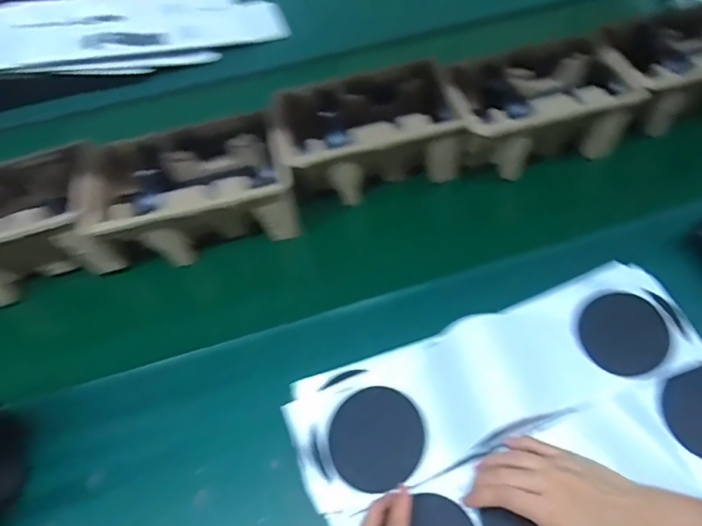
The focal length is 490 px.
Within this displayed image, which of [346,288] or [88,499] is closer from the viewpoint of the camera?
[88,499]

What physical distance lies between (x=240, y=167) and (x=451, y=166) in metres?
0.272

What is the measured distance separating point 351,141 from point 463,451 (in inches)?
14.62

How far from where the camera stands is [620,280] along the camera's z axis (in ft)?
1.697

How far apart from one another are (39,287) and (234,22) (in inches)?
24.23

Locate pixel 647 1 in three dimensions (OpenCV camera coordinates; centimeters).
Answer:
(63.0, -55.7, 97.3)

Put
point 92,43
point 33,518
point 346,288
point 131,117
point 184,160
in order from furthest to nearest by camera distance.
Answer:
1. point 131,117
2. point 92,43
3. point 346,288
4. point 184,160
5. point 33,518

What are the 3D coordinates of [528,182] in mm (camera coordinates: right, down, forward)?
(240, -109, 637)

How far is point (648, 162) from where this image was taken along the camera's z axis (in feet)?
2.526

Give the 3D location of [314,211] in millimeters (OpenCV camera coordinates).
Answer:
(-47, -67, 645)

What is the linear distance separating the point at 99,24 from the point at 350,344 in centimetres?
80.9

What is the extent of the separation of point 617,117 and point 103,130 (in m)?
0.890

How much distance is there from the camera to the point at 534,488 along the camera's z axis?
1.241 feet

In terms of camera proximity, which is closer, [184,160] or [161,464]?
[161,464]

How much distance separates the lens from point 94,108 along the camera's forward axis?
940mm

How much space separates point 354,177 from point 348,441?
1.058ft

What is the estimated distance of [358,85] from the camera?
693 mm

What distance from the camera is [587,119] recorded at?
0.596m

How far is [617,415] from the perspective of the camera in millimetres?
438

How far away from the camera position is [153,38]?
0.892m

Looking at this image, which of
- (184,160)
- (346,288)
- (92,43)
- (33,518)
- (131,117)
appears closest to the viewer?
(33,518)

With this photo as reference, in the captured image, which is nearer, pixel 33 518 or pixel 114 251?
pixel 33 518

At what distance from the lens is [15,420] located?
20.23 inches
